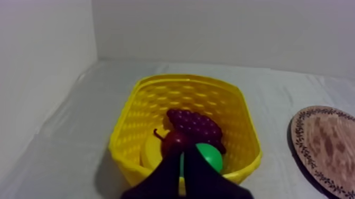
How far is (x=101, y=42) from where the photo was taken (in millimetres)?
705

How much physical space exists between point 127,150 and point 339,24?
82.5 cm

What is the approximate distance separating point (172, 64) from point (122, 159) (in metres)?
0.52

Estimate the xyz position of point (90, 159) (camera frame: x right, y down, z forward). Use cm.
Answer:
(-16.1, 10.8, 34.7)

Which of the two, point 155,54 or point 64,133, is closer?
point 64,133

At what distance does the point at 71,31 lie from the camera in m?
0.53

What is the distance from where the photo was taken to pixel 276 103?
494mm

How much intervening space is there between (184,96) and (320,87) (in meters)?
0.52

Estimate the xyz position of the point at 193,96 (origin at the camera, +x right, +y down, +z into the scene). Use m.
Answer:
(0.031, -0.010, 0.389)

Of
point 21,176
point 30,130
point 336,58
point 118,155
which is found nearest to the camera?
point 118,155

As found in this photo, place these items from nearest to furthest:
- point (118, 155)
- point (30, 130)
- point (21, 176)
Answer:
point (118, 155), point (21, 176), point (30, 130)

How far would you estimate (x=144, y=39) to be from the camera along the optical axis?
68.5 centimetres

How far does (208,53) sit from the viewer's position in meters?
0.69

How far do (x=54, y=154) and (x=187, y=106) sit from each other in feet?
0.95

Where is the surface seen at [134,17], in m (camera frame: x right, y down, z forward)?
(-0.144, -0.284, 0.645)

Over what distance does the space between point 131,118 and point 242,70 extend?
469 mm

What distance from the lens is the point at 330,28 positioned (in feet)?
1.87

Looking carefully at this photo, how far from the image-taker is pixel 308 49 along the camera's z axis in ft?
2.07

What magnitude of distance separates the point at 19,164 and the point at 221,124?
16.46 inches

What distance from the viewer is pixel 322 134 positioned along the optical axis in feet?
1.24

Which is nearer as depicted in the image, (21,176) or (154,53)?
(21,176)

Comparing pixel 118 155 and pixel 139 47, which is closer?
pixel 118 155

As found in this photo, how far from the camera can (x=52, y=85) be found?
460mm
